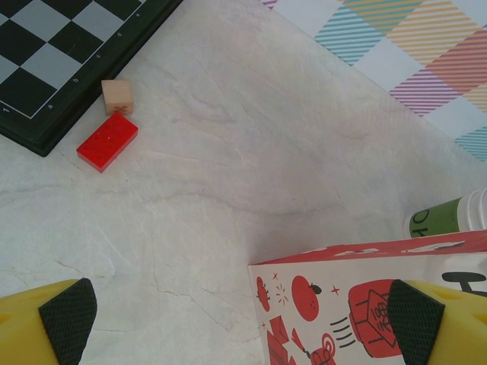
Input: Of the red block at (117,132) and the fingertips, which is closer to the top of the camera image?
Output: The red block at (117,132).
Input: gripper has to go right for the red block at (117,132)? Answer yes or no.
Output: No.
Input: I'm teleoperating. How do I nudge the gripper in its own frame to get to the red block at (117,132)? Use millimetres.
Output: 136 millimetres left, 22 millimetres down, 256 millimetres forward.
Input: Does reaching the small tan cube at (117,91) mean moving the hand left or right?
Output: Left.
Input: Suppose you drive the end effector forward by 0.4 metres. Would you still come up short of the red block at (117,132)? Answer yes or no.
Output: No.
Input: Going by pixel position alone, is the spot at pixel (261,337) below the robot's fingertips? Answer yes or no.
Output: Yes.
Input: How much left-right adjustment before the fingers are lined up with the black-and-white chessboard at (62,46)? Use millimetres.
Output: 189 millimetres left.
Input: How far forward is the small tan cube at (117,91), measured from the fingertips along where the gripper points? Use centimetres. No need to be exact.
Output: Approx. 28 centimetres.
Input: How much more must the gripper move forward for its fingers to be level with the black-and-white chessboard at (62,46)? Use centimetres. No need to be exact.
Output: Approx. 28 centimetres.
